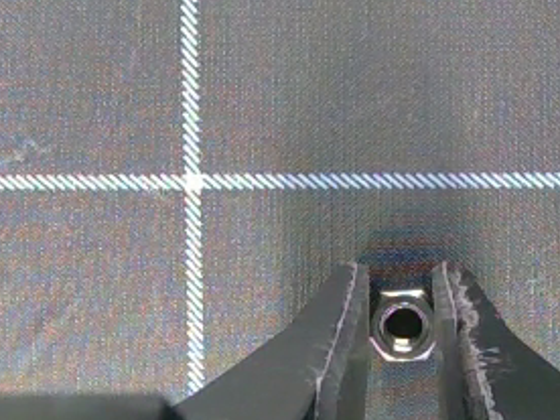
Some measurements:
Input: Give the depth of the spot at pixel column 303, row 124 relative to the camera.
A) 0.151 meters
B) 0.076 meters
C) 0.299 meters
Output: A) 0.151 meters
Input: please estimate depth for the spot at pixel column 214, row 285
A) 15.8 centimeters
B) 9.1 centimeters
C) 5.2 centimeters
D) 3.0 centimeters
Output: A) 15.8 centimeters
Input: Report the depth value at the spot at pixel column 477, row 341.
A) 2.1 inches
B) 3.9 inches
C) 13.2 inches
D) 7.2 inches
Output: B) 3.9 inches
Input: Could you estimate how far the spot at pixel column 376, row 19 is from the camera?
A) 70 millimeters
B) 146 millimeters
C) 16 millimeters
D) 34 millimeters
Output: B) 146 millimeters
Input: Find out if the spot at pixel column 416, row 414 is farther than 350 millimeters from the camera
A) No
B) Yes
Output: A) No
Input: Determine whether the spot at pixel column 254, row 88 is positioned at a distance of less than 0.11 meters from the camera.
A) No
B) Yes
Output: A) No
